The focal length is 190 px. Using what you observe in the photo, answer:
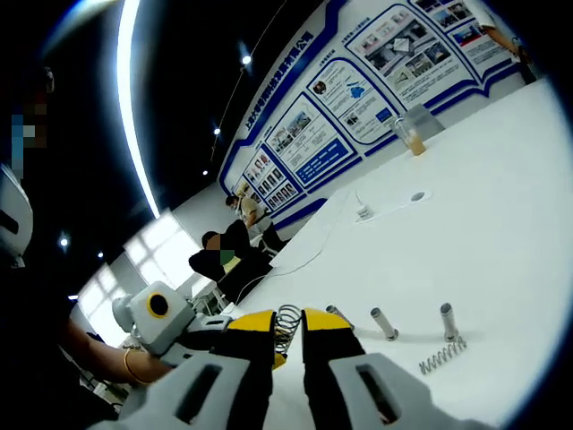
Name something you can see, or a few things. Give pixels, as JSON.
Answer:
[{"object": "loose spring", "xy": [441, 356]}]

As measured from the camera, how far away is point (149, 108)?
5.615 feet

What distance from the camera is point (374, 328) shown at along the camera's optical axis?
207mm

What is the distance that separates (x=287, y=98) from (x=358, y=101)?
993 millimetres

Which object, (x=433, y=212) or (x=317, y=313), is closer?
(x=317, y=313)

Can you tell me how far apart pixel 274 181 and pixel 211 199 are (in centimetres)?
231.3

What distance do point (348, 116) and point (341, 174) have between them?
0.86m

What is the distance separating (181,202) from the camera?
14.438 ft

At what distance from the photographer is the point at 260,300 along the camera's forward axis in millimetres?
569

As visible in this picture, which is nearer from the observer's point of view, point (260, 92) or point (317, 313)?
point (317, 313)

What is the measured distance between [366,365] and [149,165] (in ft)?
12.89

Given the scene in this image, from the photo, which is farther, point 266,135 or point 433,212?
point 266,135

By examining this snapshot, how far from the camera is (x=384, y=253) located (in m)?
0.34

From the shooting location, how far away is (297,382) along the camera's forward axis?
0.20 meters

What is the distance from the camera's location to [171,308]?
15.6 cm

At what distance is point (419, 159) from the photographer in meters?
0.59

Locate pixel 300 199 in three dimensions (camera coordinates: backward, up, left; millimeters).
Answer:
(-3367, 398, -193)

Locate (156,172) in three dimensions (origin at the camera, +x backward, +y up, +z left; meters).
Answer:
(-3.046, 0.999, 2.716)
